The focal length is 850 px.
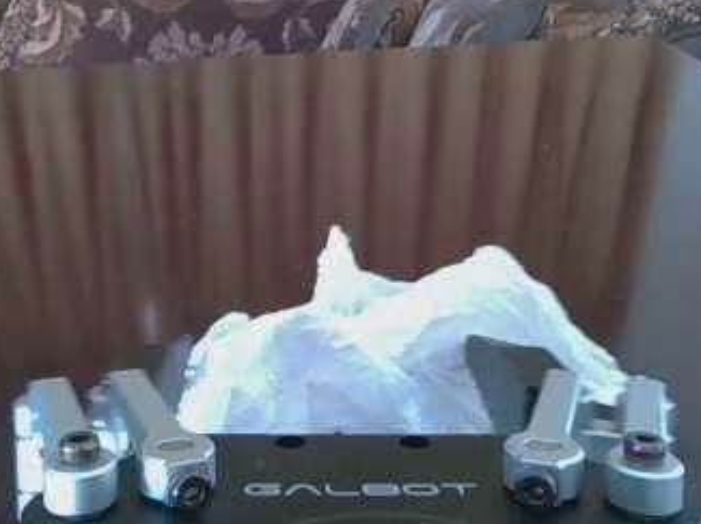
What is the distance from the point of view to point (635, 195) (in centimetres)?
35.4

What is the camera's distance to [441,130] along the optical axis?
406mm

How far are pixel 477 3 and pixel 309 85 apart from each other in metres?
0.51

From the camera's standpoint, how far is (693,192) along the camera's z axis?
35.7cm

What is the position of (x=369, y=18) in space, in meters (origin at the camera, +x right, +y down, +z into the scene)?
(0.025, -0.312, 1.058)

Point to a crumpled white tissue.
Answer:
(387, 335)

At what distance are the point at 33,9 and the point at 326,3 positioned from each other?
0.46 meters

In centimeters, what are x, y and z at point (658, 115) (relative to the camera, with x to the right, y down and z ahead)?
(15.3, -7.4, 42.6)

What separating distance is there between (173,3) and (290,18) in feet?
0.61

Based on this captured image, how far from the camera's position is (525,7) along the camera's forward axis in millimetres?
848

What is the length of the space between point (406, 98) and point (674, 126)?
13.1 centimetres

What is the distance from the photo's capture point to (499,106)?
0.43m

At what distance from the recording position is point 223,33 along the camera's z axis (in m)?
1.30

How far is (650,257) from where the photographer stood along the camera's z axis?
1.024 feet

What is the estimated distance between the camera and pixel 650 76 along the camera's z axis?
0.47 metres
